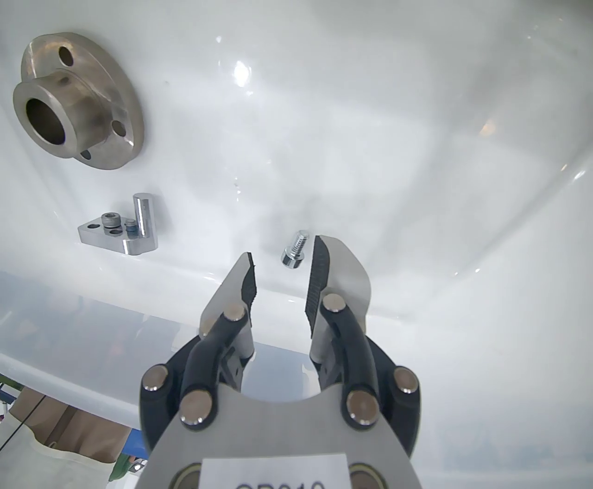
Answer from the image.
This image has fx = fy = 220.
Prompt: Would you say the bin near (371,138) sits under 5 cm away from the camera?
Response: No.

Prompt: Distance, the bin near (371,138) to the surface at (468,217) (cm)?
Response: 6.6

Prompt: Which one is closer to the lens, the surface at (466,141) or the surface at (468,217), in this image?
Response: surface at (466,141)

